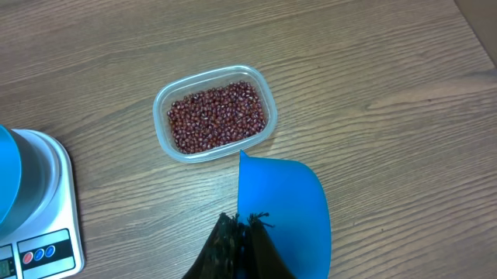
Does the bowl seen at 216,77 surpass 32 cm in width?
no
